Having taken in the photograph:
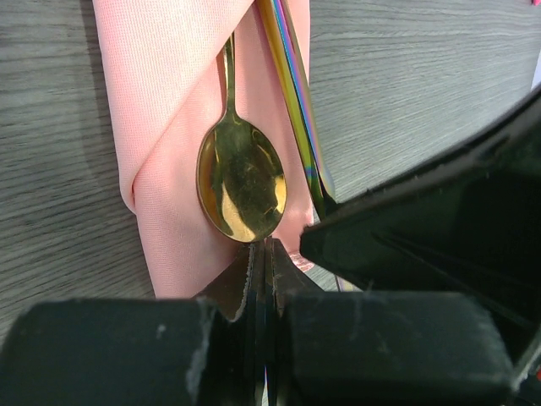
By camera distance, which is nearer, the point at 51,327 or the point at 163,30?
the point at 51,327

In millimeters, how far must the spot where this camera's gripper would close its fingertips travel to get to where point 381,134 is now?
123

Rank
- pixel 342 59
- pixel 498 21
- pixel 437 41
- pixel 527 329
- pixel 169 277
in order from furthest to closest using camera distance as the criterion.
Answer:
pixel 498 21 > pixel 437 41 > pixel 342 59 > pixel 169 277 > pixel 527 329

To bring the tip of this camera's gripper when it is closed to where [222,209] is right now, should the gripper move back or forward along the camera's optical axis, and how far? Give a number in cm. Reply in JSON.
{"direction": "back", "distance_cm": 3.1}

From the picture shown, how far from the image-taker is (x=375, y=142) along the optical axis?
8.56 inches

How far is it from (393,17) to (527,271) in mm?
171

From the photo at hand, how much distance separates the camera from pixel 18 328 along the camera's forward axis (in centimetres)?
3.2

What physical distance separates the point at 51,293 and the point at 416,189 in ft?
0.385

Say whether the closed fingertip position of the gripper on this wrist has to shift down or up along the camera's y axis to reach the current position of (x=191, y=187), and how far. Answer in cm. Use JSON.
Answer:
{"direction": "up", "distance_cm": 2.4}

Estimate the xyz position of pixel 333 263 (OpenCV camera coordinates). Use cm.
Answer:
(2.5, 2.3, 13.2)

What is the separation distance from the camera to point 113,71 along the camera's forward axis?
0.295 feet

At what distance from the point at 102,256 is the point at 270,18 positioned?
0.100 metres

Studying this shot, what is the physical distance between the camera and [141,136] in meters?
0.095

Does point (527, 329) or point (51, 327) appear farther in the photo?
point (527, 329)

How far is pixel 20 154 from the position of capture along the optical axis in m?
0.088

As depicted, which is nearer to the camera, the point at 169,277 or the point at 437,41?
the point at 169,277

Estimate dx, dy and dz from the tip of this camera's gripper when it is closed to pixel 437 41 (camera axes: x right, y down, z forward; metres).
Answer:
(0.128, -0.141, 0.097)

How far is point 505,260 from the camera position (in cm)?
9.2

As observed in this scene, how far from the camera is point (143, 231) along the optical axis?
11.0 centimetres

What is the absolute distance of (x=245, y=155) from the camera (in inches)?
4.85

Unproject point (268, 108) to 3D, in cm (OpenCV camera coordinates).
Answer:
(-0.1, -3.7, 12.9)

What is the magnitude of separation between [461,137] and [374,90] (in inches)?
7.25

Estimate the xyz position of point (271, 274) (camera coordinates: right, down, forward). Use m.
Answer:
(0.000, 0.021, 0.099)

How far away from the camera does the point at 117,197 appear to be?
109mm

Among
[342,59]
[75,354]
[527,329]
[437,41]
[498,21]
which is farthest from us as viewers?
[498,21]

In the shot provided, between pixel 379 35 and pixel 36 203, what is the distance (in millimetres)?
190

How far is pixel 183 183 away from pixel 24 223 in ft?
0.150
